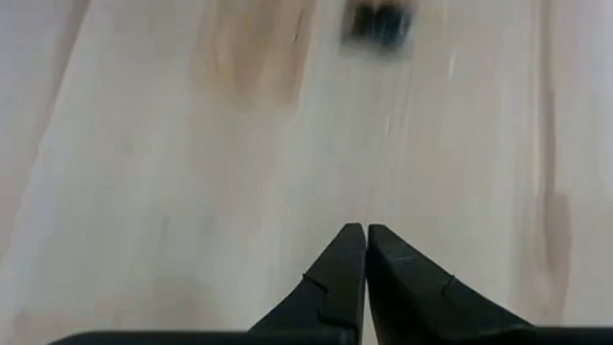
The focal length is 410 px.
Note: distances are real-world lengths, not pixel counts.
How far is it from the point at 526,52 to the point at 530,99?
0.022 meters

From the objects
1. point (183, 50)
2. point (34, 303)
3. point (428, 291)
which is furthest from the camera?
point (183, 50)

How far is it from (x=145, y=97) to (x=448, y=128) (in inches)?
4.56

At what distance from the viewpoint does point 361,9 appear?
17.1cm

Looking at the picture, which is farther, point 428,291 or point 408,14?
point 408,14

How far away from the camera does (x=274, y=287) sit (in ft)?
0.464

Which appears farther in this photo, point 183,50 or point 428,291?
point 183,50

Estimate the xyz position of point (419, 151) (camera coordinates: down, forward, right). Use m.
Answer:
(-0.008, 0.156, 0.043)

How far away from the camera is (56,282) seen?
5.49 inches

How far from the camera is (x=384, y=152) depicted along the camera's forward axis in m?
0.155

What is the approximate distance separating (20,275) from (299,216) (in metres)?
0.093

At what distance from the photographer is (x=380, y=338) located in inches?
3.58

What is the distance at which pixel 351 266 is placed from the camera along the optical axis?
0.079 metres

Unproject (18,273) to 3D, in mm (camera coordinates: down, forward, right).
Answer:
(33, 140, -94)

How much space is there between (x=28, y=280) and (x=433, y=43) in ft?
0.560

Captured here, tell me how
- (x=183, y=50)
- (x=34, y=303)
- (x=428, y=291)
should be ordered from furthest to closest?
1. (x=183, y=50)
2. (x=34, y=303)
3. (x=428, y=291)

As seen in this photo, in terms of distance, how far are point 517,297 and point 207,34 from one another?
6.01 inches

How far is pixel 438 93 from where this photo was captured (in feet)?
0.531

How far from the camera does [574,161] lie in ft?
0.514

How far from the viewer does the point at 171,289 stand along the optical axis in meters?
0.140

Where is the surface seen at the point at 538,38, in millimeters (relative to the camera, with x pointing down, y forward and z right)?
(-57, 170, 99)

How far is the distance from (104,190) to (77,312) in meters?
0.041

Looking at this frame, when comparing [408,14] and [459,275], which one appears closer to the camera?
[459,275]
